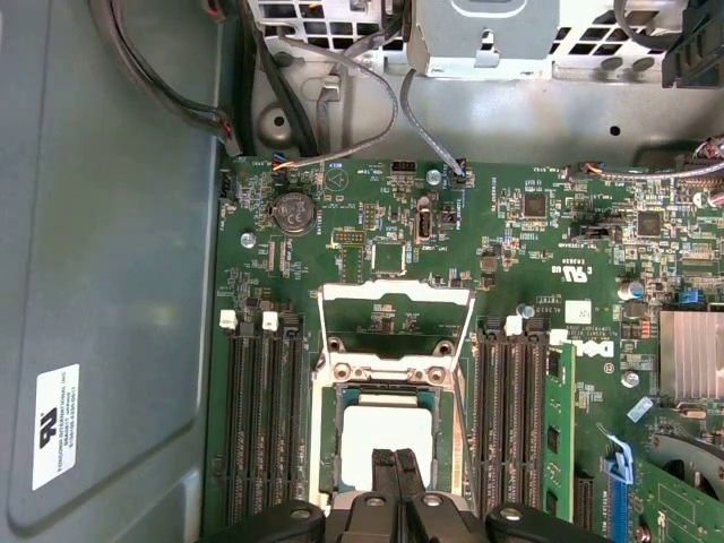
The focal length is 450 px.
- ok so the spot at 361,103 and the heatsink at 691,355, which one is further away from the camera in this shot
Reply in plain English.
- Comparing the heatsink at 691,355 and the spot at 361,103, the more distant object is the spot at 361,103.
- How far away from the viewer does the spot at 622,70 sit? Reply in plain English.
- The distance from the camera to the spot at 622,70 is 0.246 m.
- The heatsink at 691,355 is how far from the cpu cover at 396,289? Reply in plain English.
- The distance separating the cpu cover at 396,289 and the heatsink at 691,355 is roughly 0.143 m.
- What's the distance between the spot at 347,131 and the spot at 226,500? Reply in plain English.
- In the real scene, the spot at 347,131 and the spot at 226,500 are separated by 0.204 m, point to point.
- whats closer to the camera the spot at 347,131 or the spot at 498,57
Reply in plain English.
- Comparing how far the spot at 347,131 and the spot at 498,57 are from the camera, the nearer is the spot at 498,57.
- Tell me the distance between the spot at 158,338 and the spot at 498,57. Reply in plain English.
- As the crow flies, the spot at 158,338 to the spot at 498,57 is 0.164 m.
- Tell me: the spot at 306,432 or the spot at 158,338, which is nearer the camera? Reply in plain English.
- Depth-wise, of the spot at 306,432 and the spot at 158,338, the nearer is the spot at 158,338.
